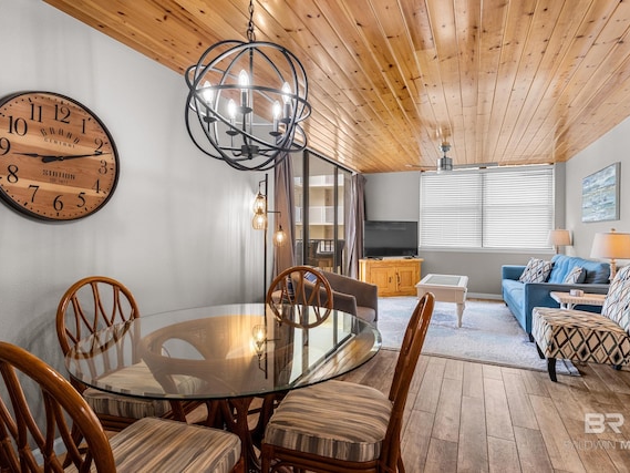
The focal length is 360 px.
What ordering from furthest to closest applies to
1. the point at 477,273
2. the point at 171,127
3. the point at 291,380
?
the point at 477,273 > the point at 171,127 > the point at 291,380

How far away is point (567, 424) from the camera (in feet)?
7.29

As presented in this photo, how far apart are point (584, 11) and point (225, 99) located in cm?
254

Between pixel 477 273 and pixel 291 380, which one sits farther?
pixel 477 273

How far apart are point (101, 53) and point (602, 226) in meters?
5.30

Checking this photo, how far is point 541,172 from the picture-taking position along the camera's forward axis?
20.6 feet

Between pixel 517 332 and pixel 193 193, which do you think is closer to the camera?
pixel 193 193

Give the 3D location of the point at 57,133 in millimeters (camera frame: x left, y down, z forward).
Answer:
(1367, -547, 1937)

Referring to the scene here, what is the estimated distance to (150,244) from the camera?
250 cm

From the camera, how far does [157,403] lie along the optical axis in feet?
5.18

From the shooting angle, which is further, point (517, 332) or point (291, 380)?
point (517, 332)

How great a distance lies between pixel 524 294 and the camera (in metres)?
3.85

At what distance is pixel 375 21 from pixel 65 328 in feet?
7.55

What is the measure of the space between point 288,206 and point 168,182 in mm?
1761

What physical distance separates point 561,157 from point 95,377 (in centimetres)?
674

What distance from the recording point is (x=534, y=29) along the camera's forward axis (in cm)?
205

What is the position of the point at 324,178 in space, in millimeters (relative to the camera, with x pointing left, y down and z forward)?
(-169, -957, 5990)

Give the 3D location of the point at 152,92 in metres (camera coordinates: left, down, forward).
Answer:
(1.12, -0.99, 2.50)

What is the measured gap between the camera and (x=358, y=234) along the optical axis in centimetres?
688

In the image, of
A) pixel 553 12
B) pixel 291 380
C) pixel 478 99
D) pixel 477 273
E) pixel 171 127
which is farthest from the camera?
pixel 477 273

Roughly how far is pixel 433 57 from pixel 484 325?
3496 millimetres

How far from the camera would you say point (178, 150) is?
2.73 meters

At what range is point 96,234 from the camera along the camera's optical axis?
2167mm
